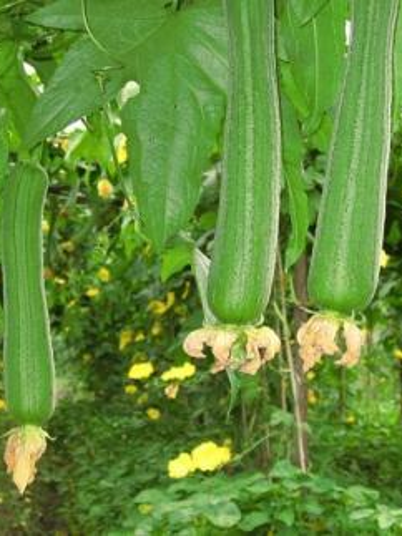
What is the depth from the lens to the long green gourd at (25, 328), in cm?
86.1
